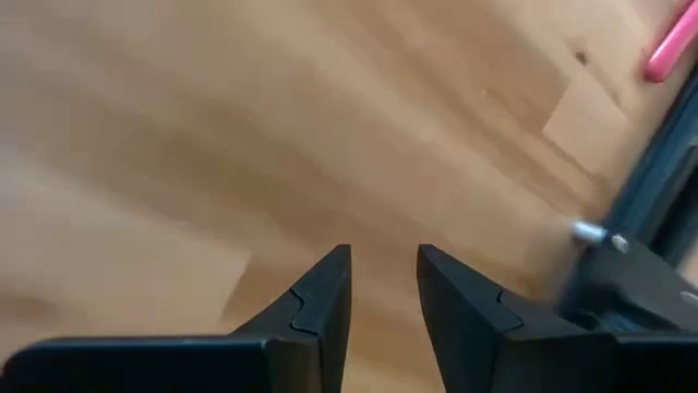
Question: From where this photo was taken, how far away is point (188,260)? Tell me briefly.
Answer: Estimated at 0.155 m.

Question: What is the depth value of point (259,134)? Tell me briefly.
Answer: About 0.155 m.

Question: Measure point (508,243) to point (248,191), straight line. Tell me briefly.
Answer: ~0.168 m

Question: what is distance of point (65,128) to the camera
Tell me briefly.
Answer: I'd estimate 0.128 m.

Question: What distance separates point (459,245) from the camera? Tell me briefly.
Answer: 0.214 m or so.

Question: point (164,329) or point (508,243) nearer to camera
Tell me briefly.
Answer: Point (164,329) is closer.

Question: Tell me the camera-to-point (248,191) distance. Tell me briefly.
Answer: 0.158 m from the camera.

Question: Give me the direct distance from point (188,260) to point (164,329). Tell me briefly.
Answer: Straight line: 0.034 m.

